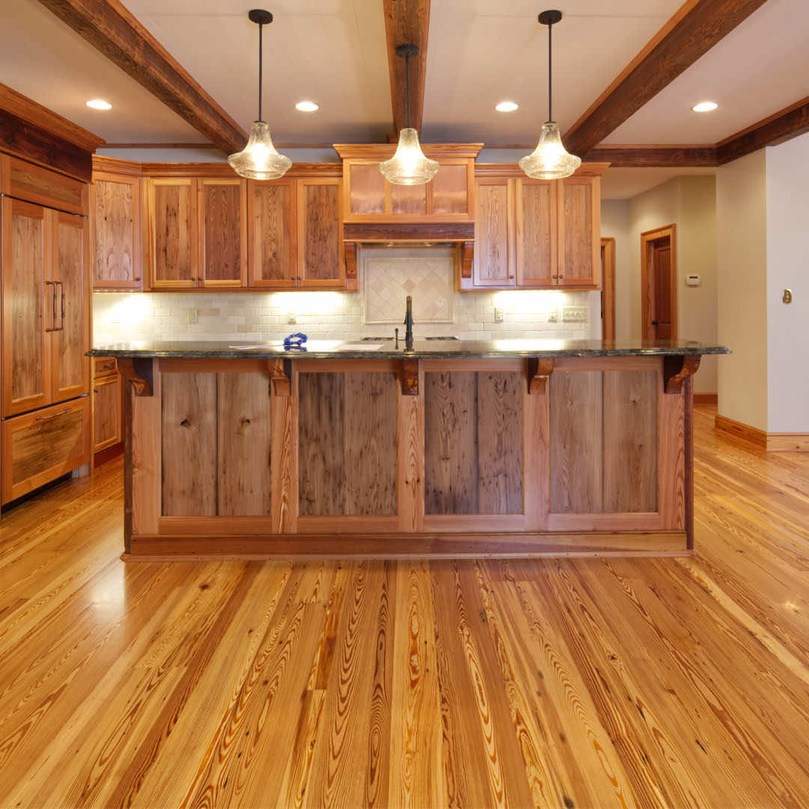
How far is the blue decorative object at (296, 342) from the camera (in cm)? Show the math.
Endpoints: (283, 341), (307, 341)
Physical span ~ 11.7 cm
Span in pixels = 307 - 283 = 24 px
Focal length ~ 640 px
Distance = focal length * physical span / span in pixels = 640 * 11.7 / 24 = 312.0 cm
